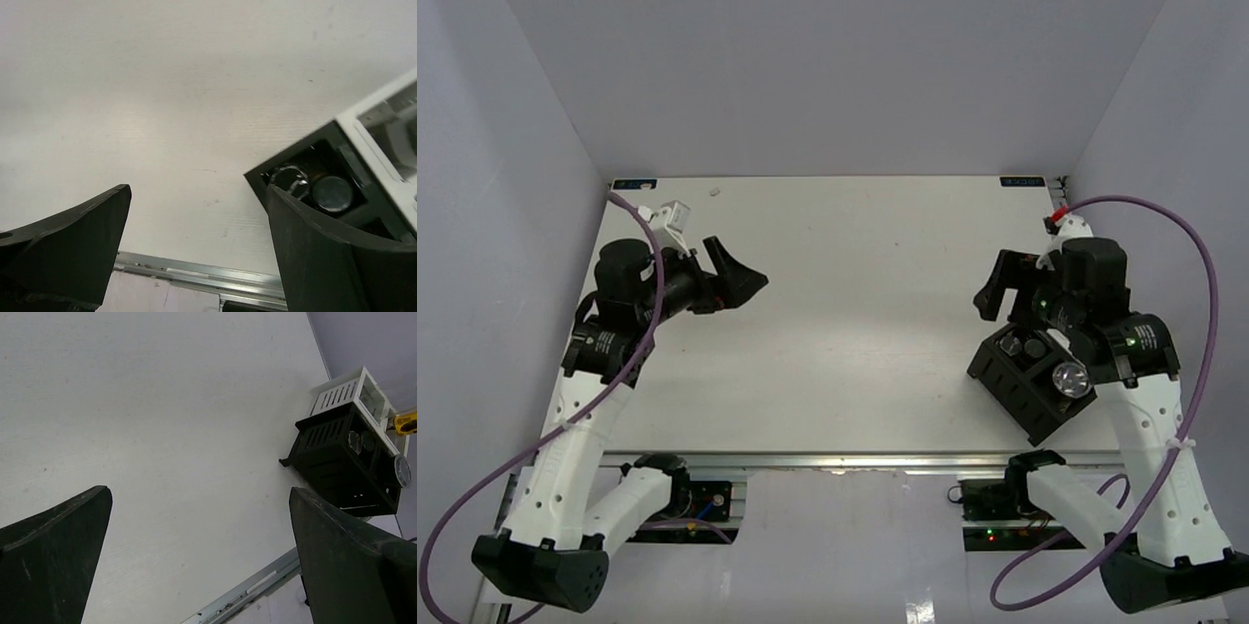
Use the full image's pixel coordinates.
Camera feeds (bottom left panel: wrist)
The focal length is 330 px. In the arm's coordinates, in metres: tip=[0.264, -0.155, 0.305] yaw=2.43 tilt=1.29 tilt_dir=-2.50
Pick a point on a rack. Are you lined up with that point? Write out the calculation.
Rack: pixel (337, 454)
Where the gripper would land if lowered vertically: (52, 535)
Error right in the picture ≈ 0.391 m
Error up in the picture ≈ 0.148 m
Picture right, in the arm's axes = (cos(yaw), sin(yaw)) = (cos(2.43), sin(2.43)) = (-0.757, 0.653)
Picture up, in the arm's axes = (-sin(yaw), cos(yaw)) = (-0.653, -0.757)
Move = error right × picture right + error up × picture up = 0.391 × (-0.757, 0.653) + 0.148 × (-0.653, -0.757) = (-0.393, 0.143) m
Target = tip + move = (0.264, -0.155) + (-0.393, 0.143) = (-0.129, -0.012) m
Length of the move = √((-0.393)² + 0.143²) = 0.418 m
Lined up (within 0.02 m)? 0.418 ≥ 0.02, so no
